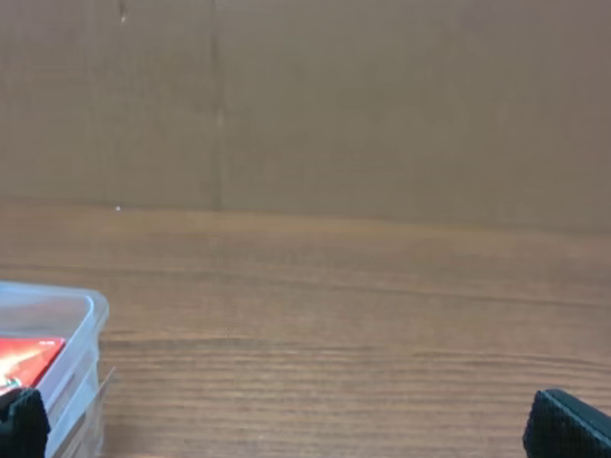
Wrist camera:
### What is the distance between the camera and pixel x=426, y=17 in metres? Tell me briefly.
Maybe 0.530 meters.

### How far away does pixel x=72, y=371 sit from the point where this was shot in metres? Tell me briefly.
0.231 meters, roughly.

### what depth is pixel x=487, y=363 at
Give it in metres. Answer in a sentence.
It's 0.397 meters away.

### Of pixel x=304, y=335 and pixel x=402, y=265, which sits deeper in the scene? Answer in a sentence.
Pixel x=402, y=265 is the farther one.

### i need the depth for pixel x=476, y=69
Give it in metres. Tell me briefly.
Looks like 0.552 meters.

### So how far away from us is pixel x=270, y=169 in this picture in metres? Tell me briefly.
Approximately 0.607 meters.

